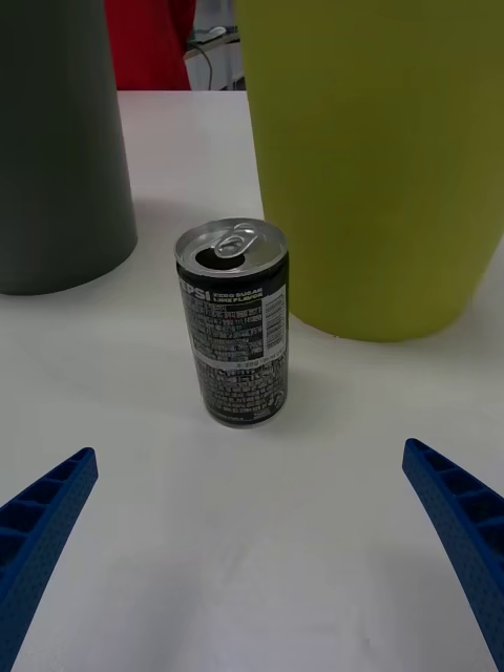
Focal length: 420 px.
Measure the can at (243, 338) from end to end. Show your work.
Physical size ≈ 11.0 cm
Edges: (225, 218), (257, 422)
Apparent size = √((257 - 225)² + (422 - 218)²) = 206 px
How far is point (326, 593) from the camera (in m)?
0.166
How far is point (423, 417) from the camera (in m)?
0.233
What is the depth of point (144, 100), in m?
0.865
